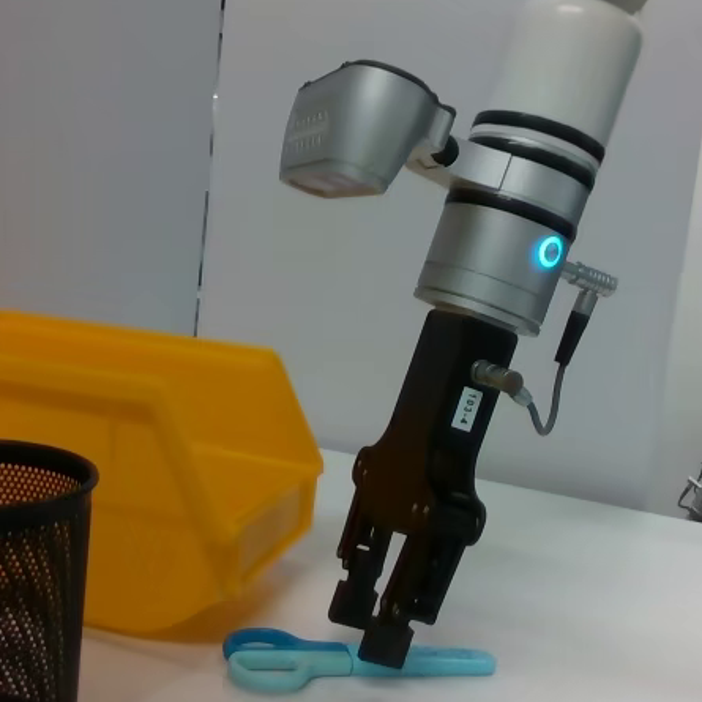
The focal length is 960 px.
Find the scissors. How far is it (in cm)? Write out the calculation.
Pixel: (355, 658)
Edges: (225, 657), (477, 676)
Size in pixels = √((477 − 225)² + (676 − 657)²) = 253 px
Actual size ≈ 11.5 cm
Distance from the camera = focal length × actual size ÷ size in pixels = 960 × 11.5 ÷ 253 = 43.6 cm
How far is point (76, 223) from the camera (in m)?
0.699
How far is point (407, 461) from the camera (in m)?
0.405
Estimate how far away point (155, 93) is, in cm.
77.0
